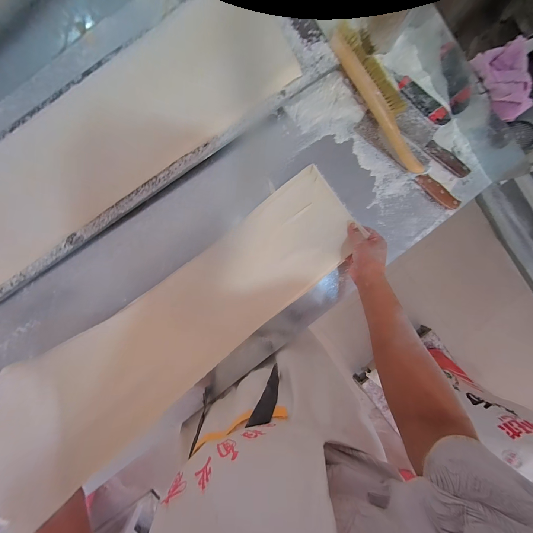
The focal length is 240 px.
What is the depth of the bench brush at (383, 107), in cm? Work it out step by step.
Edge pixels: (337, 26), (424, 172)
Physical size across the line of sight ≈ 36.8 cm
Size in the image = √((424 − 337)² + (172 − 26)²) = 170 px
Distance = focal length × physical size ÷ size in the image = 240 × 36.8 ÷ 170 = 52.0 cm
